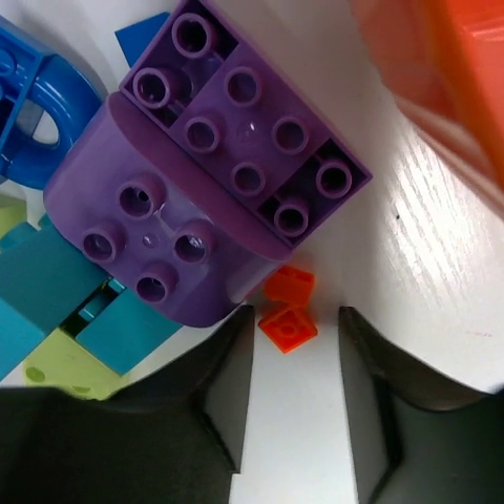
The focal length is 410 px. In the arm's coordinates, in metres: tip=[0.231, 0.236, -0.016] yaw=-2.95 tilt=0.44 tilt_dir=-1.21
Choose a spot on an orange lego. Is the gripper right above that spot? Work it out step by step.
Orange lego: pixel (287, 326)
Going straight down, the gripper lands at: (294, 317)
Offset right in the image ≈ -0.003 m
Offset up in the image ≈ -0.004 m
Image right, in the arm's axes = (cos(yaw), sin(yaw)) = (cos(-2.95), sin(-2.95)) = (-0.982, -0.190)
Image up, in the arm's axes = (-sin(yaw), cos(yaw)) = (0.190, -0.982)
Move = offset right * image right + offset up * image up = -0.003 * (-0.982, -0.190) + (-0.004) * (0.190, -0.982) = (0.002, 0.004) m
Target = tip + move = (0.231, 0.236) + (0.002, 0.004) = (0.233, 0.240) m
Length of the move = sqrt(0.002^2 + 0.004^2) = 0.004 m
Lined up (within 0.02 m)? 0.004 < 0.02, so yes
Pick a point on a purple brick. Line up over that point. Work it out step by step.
Purple brick: pixel (128, 196)
Going straight down, the gripper lands at: (294, 317)
Offset right in the image ≈ -0.035 m
Offset up in the image ≈ 0.054 m
Image right, in the arm's axes = (cos(yaw), sin(yaw)) = (cos(-2.95), sin(-2.95)) = (-0.982, -0.190)
Image up, in the arm's axes = (-sin(yaw), cos(yaw)) = (0.190, -0.982)
Move = offset right * image right + offset up * image up = -0.035 * (-0.982, -0.190) + 0.054 * (0.190, -0.982) = (0.045, -0.046) m
Target = tip + move = (0.231, 0.236) + (0.045, -0.046) = (0.276, 0.190) m
Length of the move = sqrt(0.045^2 + (-0.046)^2) = 0.064 m
Lined up before the move (within 0.02 m)? 0.064 >= 0.02, so no
